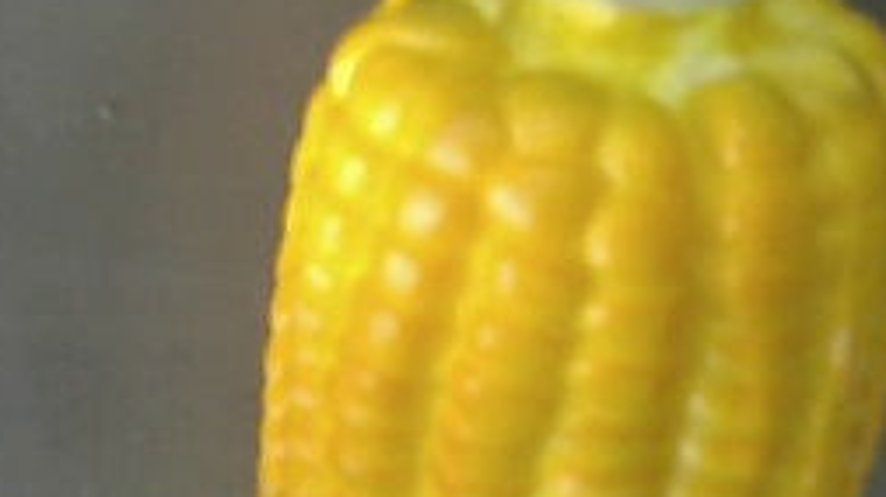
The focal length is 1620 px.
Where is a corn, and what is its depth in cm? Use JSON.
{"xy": [597, 288], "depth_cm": 11.1}
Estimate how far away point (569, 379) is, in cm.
11.3
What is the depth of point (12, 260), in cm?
15.4
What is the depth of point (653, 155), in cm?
11.1
